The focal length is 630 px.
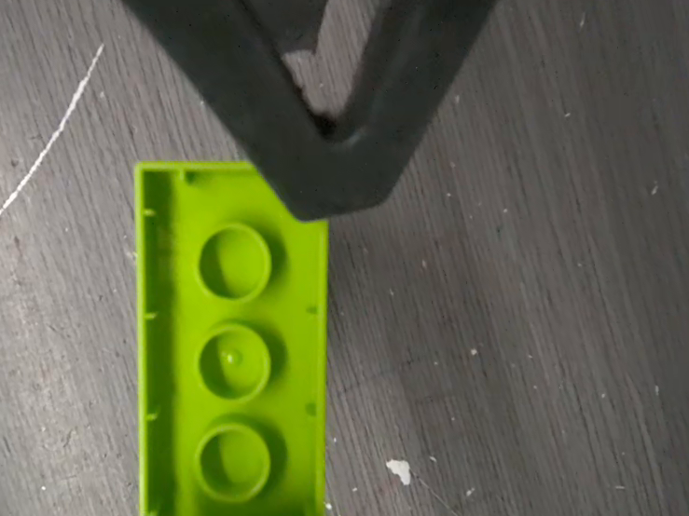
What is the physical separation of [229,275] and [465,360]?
0.509 feet

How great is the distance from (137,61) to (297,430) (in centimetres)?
16.6

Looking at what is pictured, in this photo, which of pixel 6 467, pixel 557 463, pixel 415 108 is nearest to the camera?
pixel 415 108

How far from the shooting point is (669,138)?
0.25 metres

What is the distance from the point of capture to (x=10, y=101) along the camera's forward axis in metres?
0.22

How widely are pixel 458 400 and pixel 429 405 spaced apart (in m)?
0.01

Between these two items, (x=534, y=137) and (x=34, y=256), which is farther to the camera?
(x=534, y=137)

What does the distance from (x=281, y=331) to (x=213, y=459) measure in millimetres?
23

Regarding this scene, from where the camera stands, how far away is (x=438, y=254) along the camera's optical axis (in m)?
0.24

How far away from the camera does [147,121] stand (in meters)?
0.22

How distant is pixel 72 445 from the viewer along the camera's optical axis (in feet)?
0.72

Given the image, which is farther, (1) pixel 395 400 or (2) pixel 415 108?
(1) pixel 395 400

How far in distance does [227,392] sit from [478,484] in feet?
0.55

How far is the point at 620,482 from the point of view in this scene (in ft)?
0.81

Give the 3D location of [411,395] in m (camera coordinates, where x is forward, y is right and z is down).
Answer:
(0.237, 0.023, 0.048)

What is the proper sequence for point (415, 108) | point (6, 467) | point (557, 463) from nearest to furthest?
point (415, 108) < point (6, 467) < point (557, 463)

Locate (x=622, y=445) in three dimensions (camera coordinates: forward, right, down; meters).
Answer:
(0.247, 0.100, 0.066)

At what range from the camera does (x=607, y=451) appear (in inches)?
9.71

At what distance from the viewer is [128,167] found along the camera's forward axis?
0.727ft

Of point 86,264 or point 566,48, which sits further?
point 566,48

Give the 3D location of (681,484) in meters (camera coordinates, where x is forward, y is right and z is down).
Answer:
(0.251, 0.122, 0.080)

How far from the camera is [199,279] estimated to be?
0.10 m

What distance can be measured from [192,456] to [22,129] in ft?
0.55
